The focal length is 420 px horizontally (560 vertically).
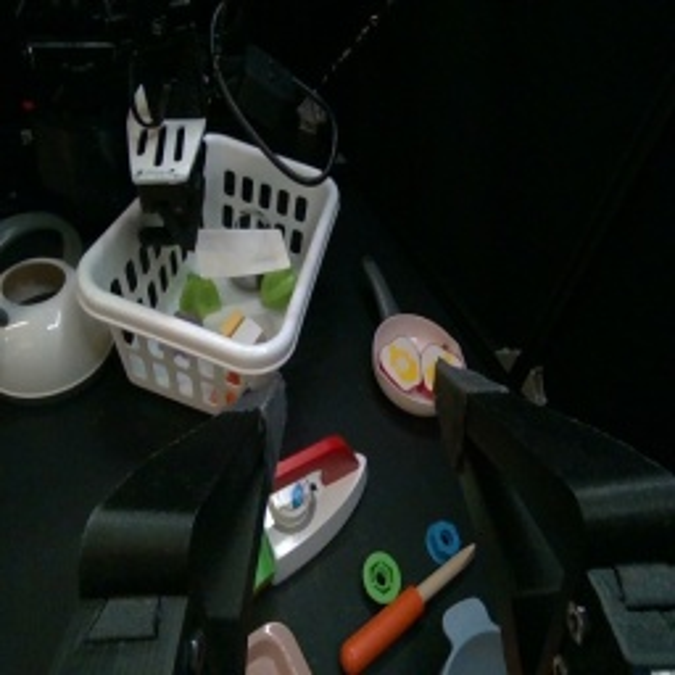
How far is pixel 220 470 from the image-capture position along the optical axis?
86 mm

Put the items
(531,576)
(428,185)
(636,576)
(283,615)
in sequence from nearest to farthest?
1. (636,576)
2. (531,576)
3. (283,615)
4. (428,185)

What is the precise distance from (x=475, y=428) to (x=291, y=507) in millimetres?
269

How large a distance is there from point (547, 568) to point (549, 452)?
3.2 centimetres

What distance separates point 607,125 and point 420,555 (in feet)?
1.210

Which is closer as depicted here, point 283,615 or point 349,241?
point 283,615

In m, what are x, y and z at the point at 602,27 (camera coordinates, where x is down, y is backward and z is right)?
(-0.226, -0.401, 0.257)

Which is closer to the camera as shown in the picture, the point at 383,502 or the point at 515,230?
the point at 383,502

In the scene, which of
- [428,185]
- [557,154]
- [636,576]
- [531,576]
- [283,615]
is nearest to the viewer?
[636,576]

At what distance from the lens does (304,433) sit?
1.452 ft

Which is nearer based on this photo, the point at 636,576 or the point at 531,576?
the point at 636,576

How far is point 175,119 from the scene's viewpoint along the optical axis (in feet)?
1.196

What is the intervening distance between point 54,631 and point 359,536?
248 mm

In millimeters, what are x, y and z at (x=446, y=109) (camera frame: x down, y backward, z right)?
(-236, -575, 149)

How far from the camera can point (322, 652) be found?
0.330 m

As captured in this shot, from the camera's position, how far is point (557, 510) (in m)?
0.077

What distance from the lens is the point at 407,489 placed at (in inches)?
16.83

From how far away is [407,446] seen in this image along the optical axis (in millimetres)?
458

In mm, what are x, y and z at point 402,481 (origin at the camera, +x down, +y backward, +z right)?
(114, -432, 65)

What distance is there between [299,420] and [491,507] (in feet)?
1.152

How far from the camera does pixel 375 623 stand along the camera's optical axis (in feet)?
1.098

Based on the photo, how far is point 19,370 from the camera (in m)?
0.402

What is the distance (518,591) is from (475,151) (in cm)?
52.0
